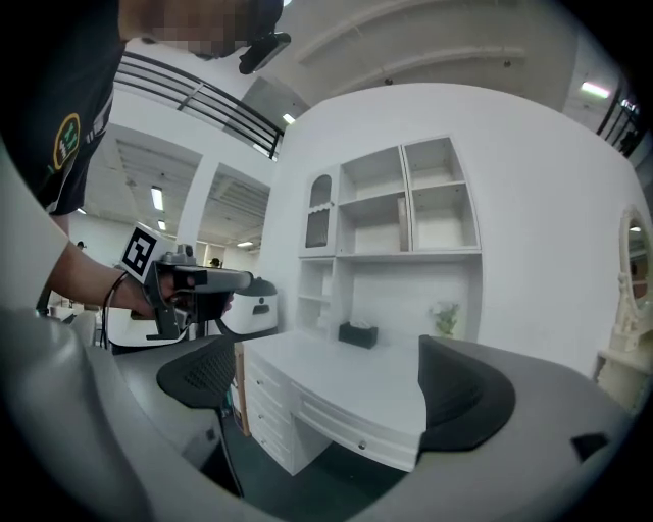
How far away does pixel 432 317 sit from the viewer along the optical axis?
27.86 inches

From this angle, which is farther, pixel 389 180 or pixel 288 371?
pixel 389 180

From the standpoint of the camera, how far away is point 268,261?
1.645 meters

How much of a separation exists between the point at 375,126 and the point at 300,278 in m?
1.422

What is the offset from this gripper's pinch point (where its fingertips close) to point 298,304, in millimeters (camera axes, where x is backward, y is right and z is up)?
(-858, -168, -217)

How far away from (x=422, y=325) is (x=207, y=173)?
2.249 metres

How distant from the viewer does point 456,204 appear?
65.9 centimetres

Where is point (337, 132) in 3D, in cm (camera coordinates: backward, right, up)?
(-131.8, 12.0, 135.8)

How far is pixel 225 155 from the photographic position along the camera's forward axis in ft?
4.508

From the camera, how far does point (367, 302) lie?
0.944 metres

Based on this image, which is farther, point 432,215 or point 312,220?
point 312,220

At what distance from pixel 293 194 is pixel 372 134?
972mm

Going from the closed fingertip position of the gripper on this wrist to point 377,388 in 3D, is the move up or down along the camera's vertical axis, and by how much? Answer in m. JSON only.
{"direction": "down", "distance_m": 0.374}

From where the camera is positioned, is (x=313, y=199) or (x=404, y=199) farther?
(x=313, y=199)

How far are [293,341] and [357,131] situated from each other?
177.0 centimetres

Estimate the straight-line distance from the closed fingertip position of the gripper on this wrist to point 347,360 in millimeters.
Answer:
662

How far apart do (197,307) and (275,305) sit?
3.705ft

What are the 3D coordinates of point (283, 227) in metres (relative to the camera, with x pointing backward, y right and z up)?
(-1.570, -0.448, 0.365)

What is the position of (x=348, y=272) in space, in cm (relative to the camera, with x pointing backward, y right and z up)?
(-96.4, 14.4, -6.5)

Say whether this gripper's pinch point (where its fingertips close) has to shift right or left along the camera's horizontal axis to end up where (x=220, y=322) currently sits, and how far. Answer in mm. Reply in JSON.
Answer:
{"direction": "left", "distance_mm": 722}

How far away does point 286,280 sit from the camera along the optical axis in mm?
1411

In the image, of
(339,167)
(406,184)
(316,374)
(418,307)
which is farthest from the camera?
(339,167)

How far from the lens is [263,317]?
112.4 centimetres

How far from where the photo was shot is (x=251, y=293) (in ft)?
3.487

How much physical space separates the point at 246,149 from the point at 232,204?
116.8 centimetres

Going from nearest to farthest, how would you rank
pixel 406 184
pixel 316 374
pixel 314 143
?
pixel 316 374, pixel 406 184, pixel 314 143

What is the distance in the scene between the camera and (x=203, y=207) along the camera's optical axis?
1.262 metres
